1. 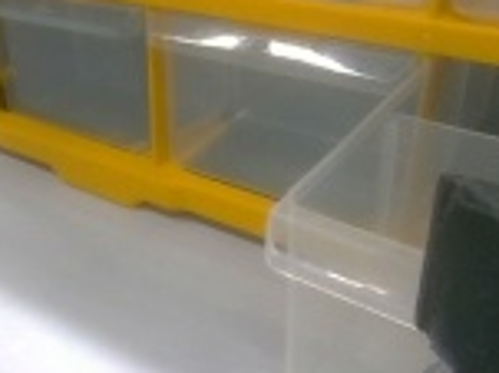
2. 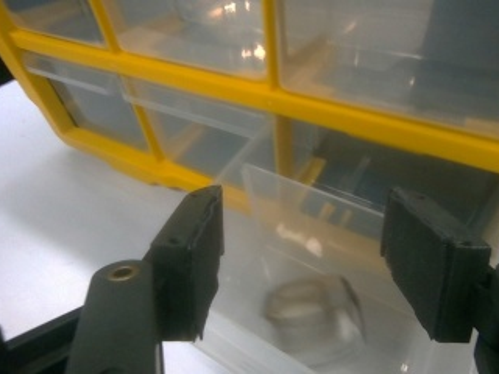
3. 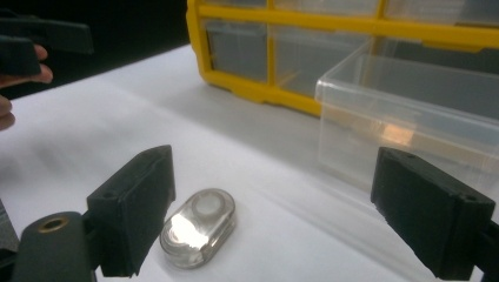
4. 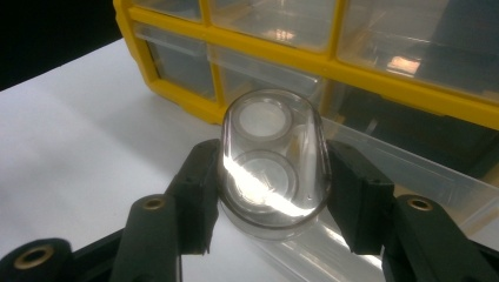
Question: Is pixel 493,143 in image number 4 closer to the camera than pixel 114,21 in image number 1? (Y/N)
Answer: Y.

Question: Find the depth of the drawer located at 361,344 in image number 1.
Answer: 8.0 inches.

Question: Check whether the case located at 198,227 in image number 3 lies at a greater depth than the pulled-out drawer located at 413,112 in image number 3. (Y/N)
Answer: Y.

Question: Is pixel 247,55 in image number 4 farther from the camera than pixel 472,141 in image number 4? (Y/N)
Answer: Y.

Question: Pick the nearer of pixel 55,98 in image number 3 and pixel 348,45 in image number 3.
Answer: Pixel 348,45 in image number 3.

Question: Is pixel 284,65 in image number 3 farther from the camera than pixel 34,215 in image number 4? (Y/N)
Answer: Y.

